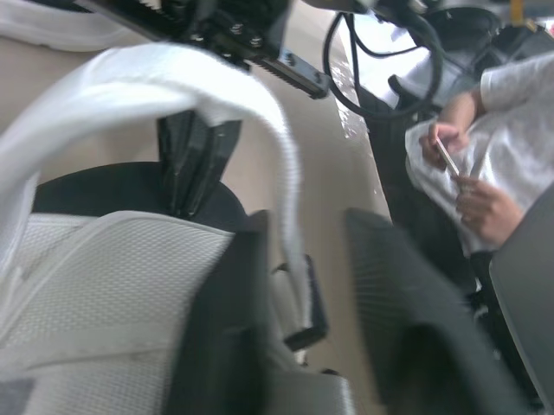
[INFO] depth at the spot at pixel (135, 266) (meters): 0.097
[INFO] the spot at pixel (12, 321) distance from lens (meters): 0.083
[INFO] range to the raised strap at (174, 78) (meters): 0.065
